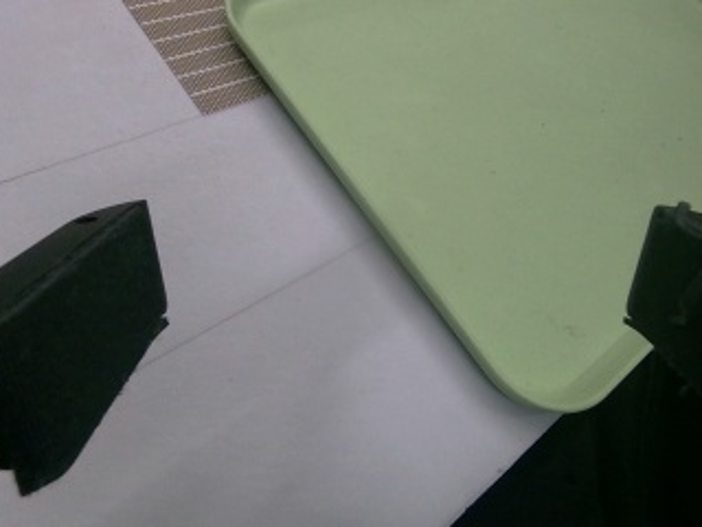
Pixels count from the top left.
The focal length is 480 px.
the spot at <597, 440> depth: 19.2cm
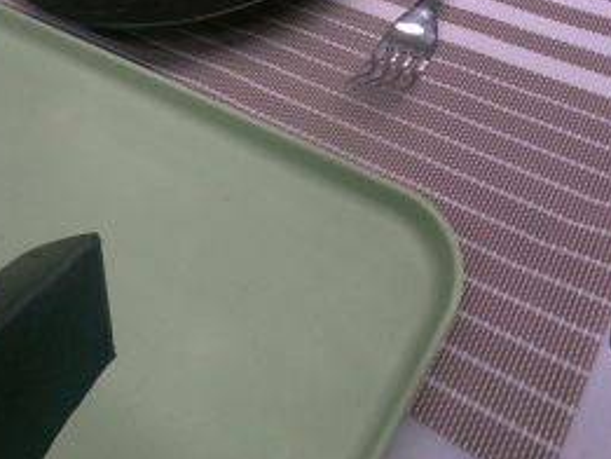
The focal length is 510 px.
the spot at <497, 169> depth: 19.4cm
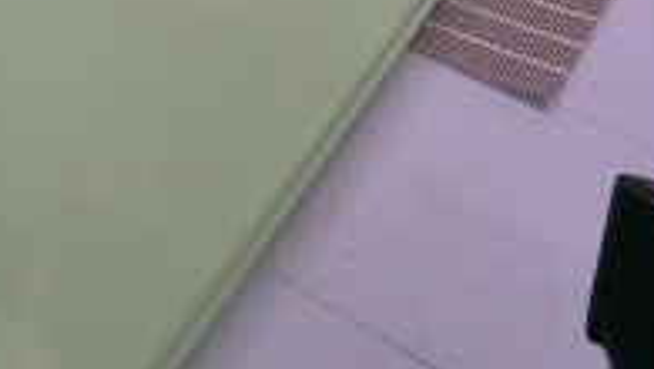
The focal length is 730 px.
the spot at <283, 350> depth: 18.9cm
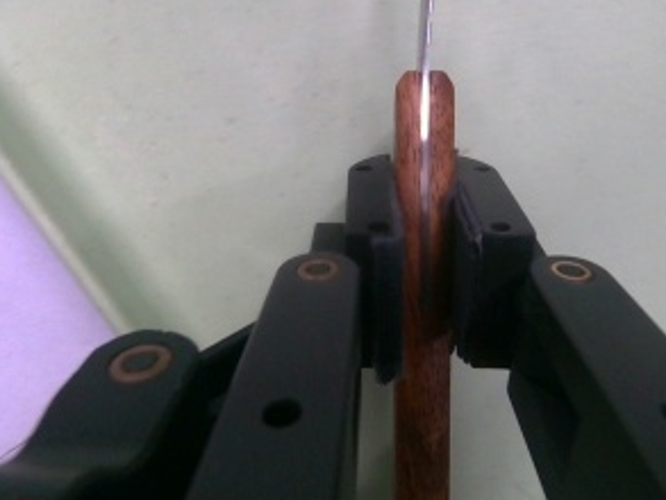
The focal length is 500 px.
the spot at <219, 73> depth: 10.6cm
